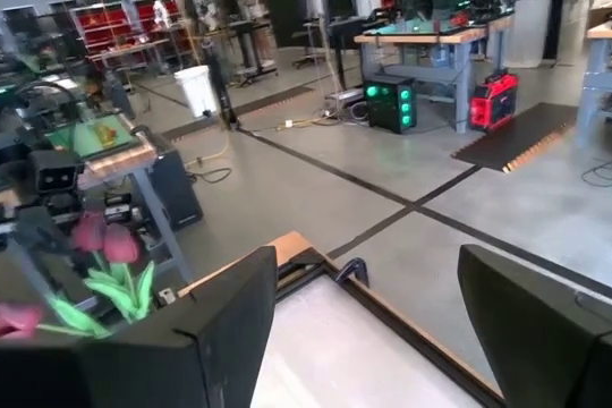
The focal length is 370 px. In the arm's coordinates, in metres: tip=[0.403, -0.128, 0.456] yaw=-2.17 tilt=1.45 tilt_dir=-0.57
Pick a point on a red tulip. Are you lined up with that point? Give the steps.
Red tulip: at (14, 322)
Spot straight below the gripper: below the picture
Offset right in the picture ≈ -0.364 m
Offset up in the picture ≈ 0.179 m
Picture right, in the arm's axes = (cos(yaw), sin(yaw)) = (cos(-2.17), sin(-2.17)) = (-0.564, -0.826)
Picture up, in the arm's axes = (-sin(yaw), cos(yaw)) = (0.826, -0.564)
Move = offset right * picture right + offset up * picture up = -0.364 * (-0.564, -0.826) + 0.179 * (0.826, -0.564) = (0.353, 0.200) m
New position = tip + move = (0.403, -0.128) + (0.353, 0.200) = (0.756, 0.072) m
Length of the move = sqrt(0.353^2 + 0.200^2) = 0.406 m
Lined up (within 0.02 m)? 0.406 >= 0.02, so no
